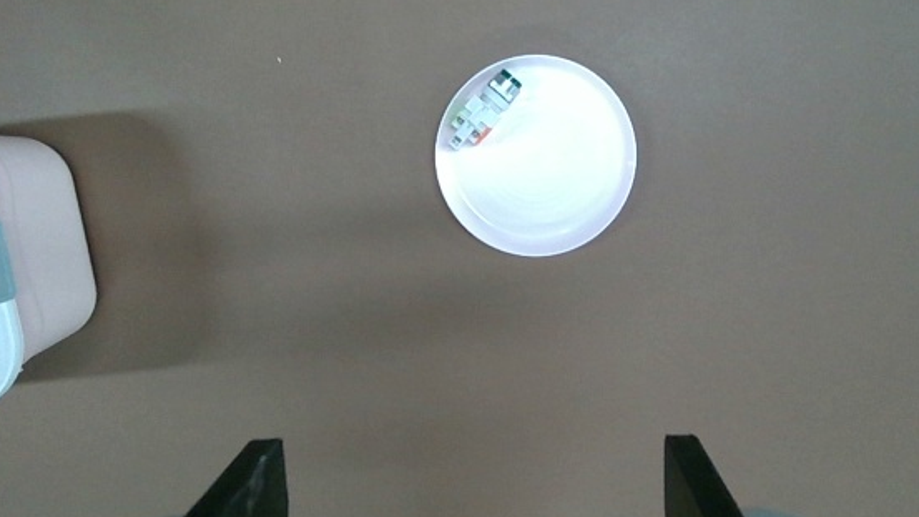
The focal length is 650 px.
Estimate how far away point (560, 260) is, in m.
0.622
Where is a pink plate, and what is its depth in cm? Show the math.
Position in the image: (564, 187)
Edges: (434, 156), (637, 156)
Apparent size = 637 - 434 = 203 px
True size ≈ 18.7 cm
Depth = focal length · true size / apparent size = 650 · 18.7 / 203 = 59.9 cm
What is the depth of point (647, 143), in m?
0.602
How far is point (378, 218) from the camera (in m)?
0.622
